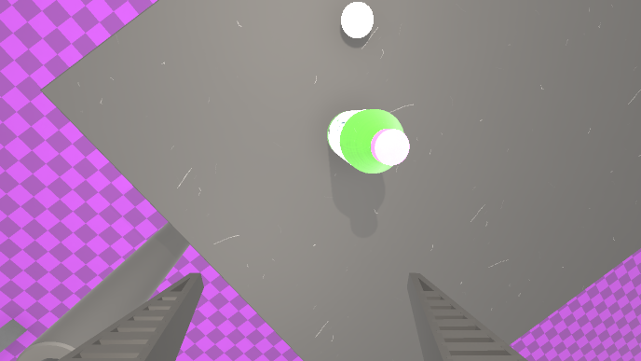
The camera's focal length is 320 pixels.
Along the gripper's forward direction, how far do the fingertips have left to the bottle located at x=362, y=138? 17.1 centimeters in the pointing direction.
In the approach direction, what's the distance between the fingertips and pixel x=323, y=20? Roughly 35.5 centimeters.
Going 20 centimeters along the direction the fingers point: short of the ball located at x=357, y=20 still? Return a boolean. true
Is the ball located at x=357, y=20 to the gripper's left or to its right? It's right for the ball located at x=357, y=20.
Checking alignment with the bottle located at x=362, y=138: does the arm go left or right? Right, judging by the image.
